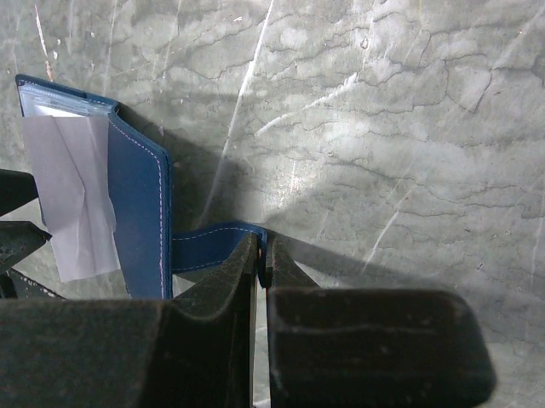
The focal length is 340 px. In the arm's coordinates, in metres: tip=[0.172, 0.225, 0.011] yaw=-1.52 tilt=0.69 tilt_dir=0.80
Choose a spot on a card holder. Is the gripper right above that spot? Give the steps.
Card holder: pixel (152, 252)
Going straight down, the gripper lands at: (275, 236)
Gap right in the image: about -0.039 m
Gap up in the image: about -0.001 m
Image right, in the arm's axes = (cos(yaw), sin(yaw)) = (cos(-1.52), sin(-1.52)) = (0.051, -0.999)
Image up, in the arm's axes = (-sin(yaw), cos(yaw)) = (0.999, 0.051)
Move = gap right * image right + gap up * image up = -0.039 * (0.051, -0.999) + (-0.001) * (0.999, 0.051) = (-0.003, 0.039) m
Goal = tip + move = (0.172, 0.225) + (-0.003, 0.039) = (0.169, 0.264) m
Length of the move = sqrt((-0.003)^2 + 0.039^2) = 0.039 m
Lined up (within 0.02 m)? 0.039 >= 0.02, so no
